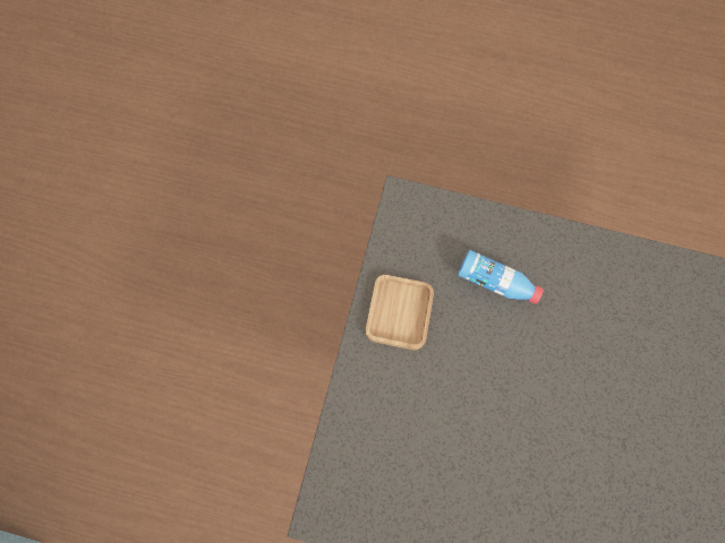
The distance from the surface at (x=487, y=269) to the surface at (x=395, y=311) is 175 mm.
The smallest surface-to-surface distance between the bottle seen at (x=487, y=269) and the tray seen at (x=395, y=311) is 52 mm.
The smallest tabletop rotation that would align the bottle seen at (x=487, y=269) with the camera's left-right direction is 25°.
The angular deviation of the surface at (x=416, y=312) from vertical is 90°.
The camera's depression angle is 73°.
